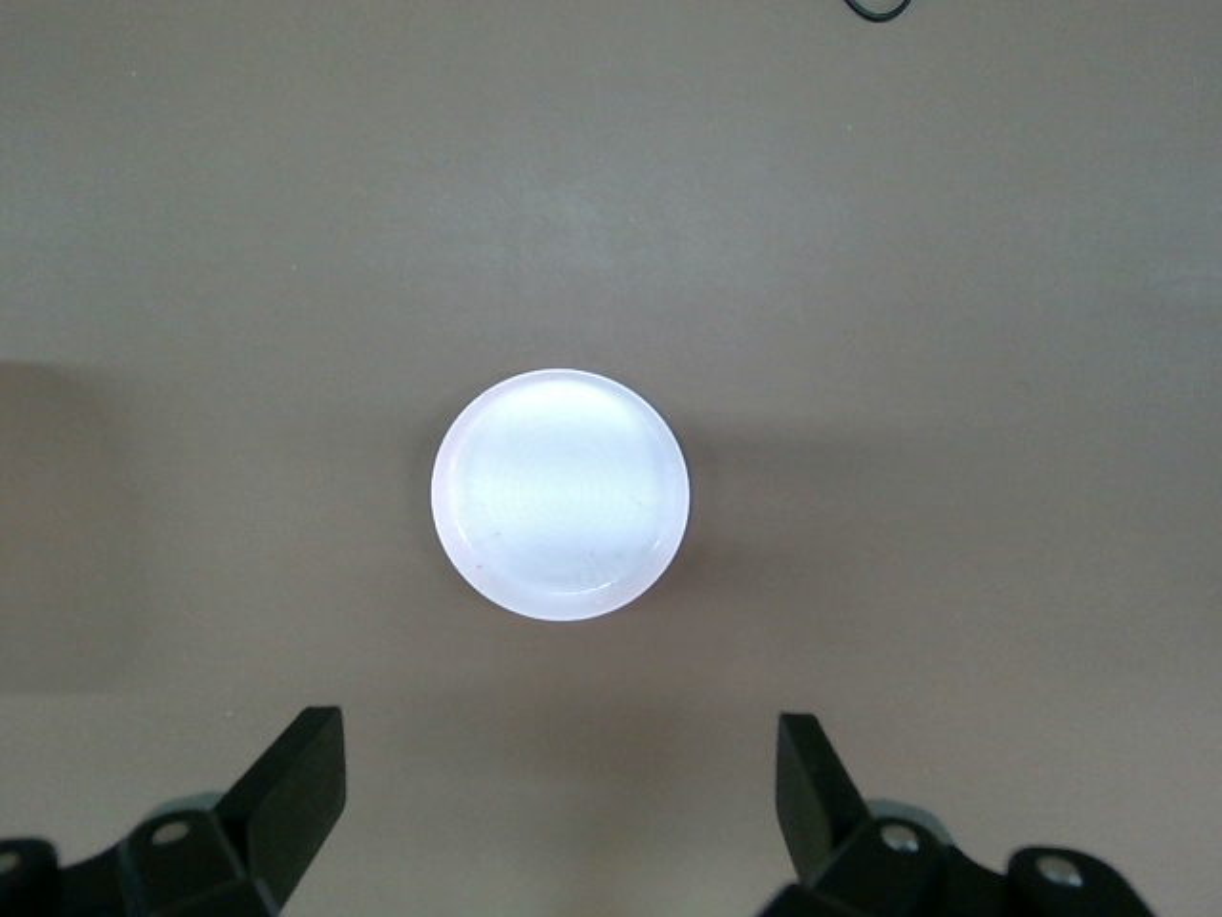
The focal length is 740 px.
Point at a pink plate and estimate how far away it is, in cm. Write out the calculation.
Position in the image: (558, 493)
Edges: (446, 438), (676, 553)
Size in the image = sqrt((676 - 446)**2 + (553 - 438)**2) = 257 px
Real size ~ 18.6 cm
Depth = focal length * real size / size in the image = 740 * 18.6 / 257 = 53.6 cm
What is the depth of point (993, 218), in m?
0.517
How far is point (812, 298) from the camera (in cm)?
52.7
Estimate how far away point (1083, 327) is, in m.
0.529
